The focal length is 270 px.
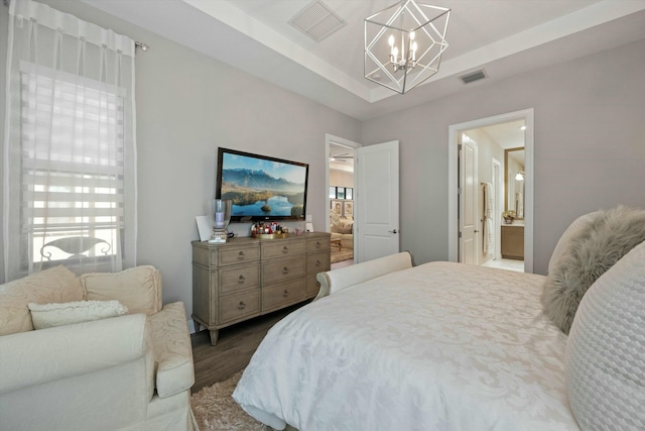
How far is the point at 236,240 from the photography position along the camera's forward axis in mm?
2621

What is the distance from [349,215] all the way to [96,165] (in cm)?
919

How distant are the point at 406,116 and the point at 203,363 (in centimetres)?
393

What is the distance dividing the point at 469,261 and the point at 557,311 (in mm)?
3126

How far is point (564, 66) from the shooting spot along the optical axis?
9.03 feet

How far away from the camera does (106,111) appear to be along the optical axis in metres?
2.05

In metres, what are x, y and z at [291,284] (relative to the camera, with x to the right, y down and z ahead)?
(-0.34, 0.75, 2.90)

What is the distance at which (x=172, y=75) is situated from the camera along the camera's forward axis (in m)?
2.48

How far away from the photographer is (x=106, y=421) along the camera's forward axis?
3.72 feet

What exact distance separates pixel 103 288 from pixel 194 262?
0.79 metres

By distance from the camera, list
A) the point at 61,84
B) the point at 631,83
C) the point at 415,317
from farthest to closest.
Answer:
the point at 631,83 → the point at 61,84 → the point at 415,317

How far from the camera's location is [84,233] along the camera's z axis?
196 centimetres

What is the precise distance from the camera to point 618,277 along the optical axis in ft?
2.08

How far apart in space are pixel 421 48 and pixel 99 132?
3160mm

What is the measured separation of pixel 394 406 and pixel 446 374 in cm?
20

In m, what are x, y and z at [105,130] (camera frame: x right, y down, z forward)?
(-1.67, -0.65, 2.04)

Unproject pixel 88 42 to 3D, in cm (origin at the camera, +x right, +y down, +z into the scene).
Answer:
(-178, -131, 201)

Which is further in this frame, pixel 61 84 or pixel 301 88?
pixel 301 88

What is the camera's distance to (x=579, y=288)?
1039mm

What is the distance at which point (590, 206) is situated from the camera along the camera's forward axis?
2.63 meters

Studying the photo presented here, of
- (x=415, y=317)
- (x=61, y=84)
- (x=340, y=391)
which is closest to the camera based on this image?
(x=340, y=391)

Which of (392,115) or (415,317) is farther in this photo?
(392,115)

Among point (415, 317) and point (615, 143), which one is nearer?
point (415, 317)
